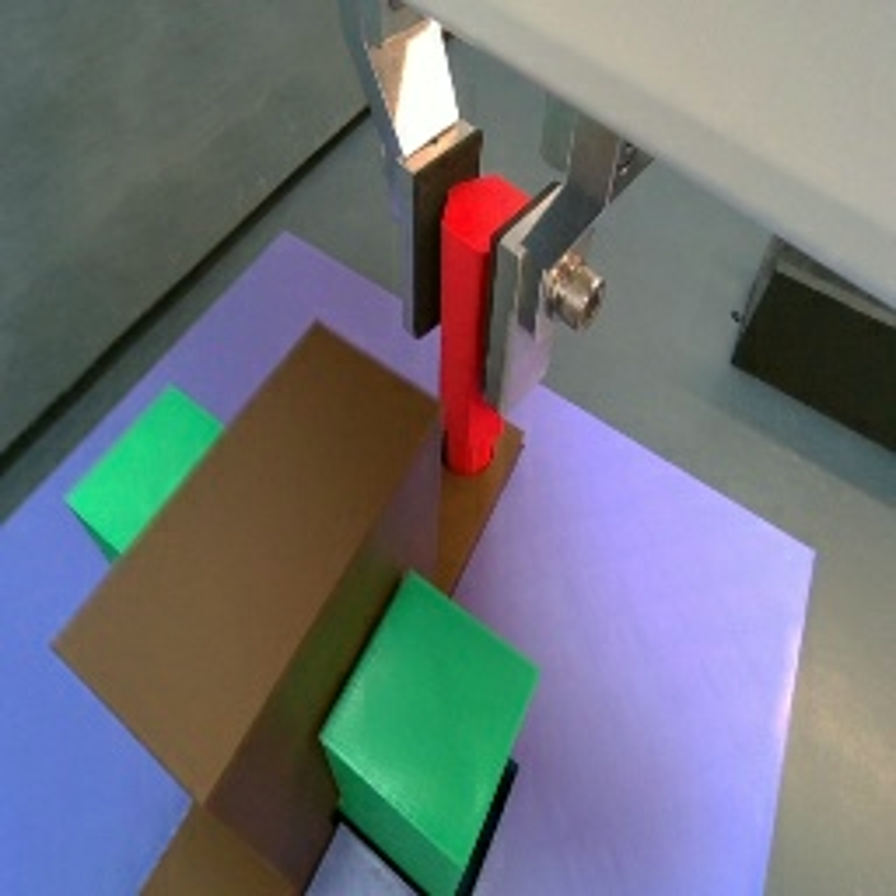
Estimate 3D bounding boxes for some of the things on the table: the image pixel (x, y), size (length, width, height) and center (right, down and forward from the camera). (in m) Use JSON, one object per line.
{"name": "brown box", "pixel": [225, 638], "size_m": [0.061, 0.031, 0.079], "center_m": [-0.030, 0.032, 0.121]}

